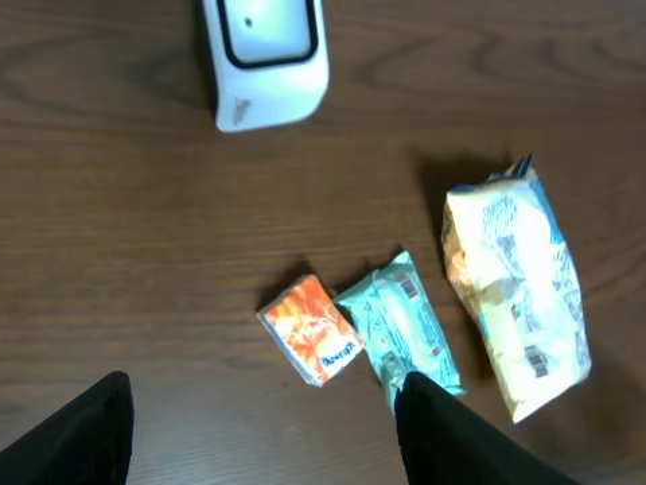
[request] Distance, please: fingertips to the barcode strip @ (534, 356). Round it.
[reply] About 14 inches straight-line.
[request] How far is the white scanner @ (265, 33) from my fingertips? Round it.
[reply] 11 inches from the fingertips.
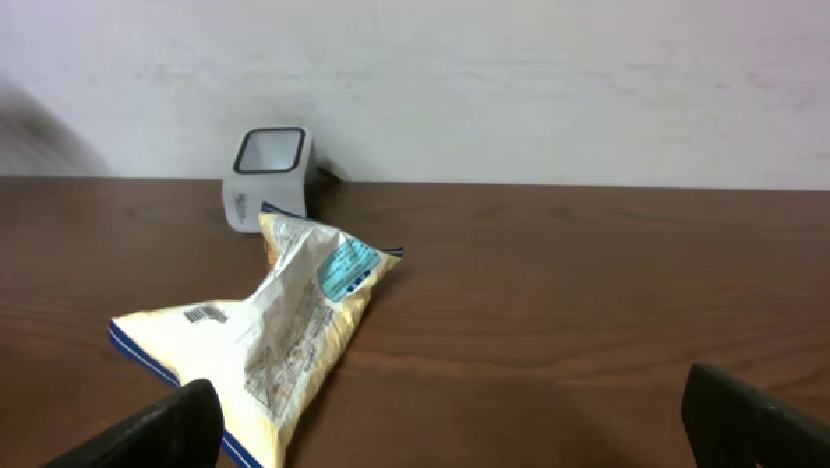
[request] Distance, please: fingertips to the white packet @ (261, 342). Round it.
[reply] About 9 inches straight-line.
